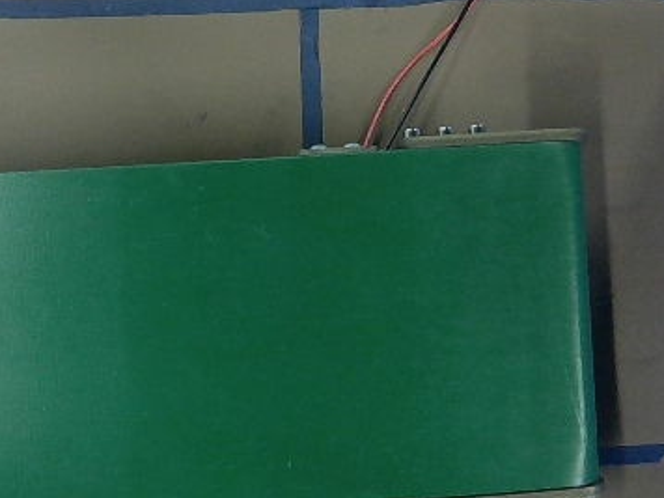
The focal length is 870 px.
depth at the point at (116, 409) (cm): 36.0
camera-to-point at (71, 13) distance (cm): 43.0
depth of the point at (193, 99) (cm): 43.6
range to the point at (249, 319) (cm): 36.8
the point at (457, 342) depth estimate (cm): 37.8
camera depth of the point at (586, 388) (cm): 38.5
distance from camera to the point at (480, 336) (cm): 37.9
